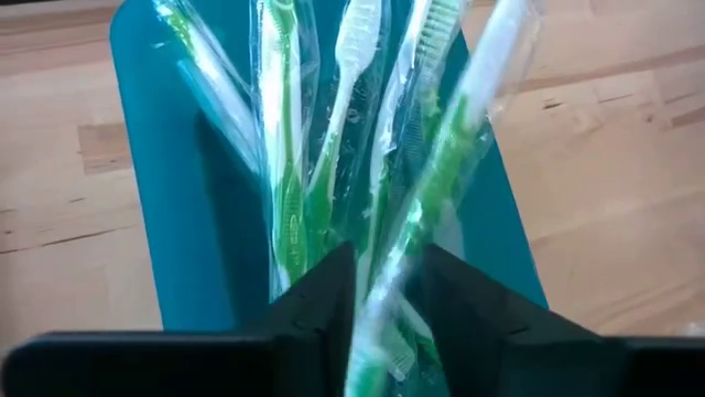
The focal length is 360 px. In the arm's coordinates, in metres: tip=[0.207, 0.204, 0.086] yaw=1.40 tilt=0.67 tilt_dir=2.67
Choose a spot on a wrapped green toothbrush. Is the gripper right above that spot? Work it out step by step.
Wrapped green toothbrush: pixel (402, 275)
Going straight down, the gripper lands at: (387, 263)
Offset right in the image ≈ 0.005 m
Offset up in the image ≈ -0.003 m
Image right, in the arm's axes = (cos(yaw), sin(yaw)) = (cos(1.40), sin(1.40)) = (0.170, 0.985)
Image up, in the arm's axes = (-sin(yaw), cos(yaw)) = (-0.985, 0.170)
Move = offset right · image right + offset up · image up = 0.005 · (0.170, 0.985) + (-0.003) · (-0.985, 0.170) = (0.004, 0.004) m
New position = tip + move = (0.207, 0.204) + (0.004, 0.004) = (0.211, 0.208) m
Length of the move = √(0.004² + 0.004²) = 0.006 m
Lined up (within 0.02 m)? 0.006 < 0.02, so yes
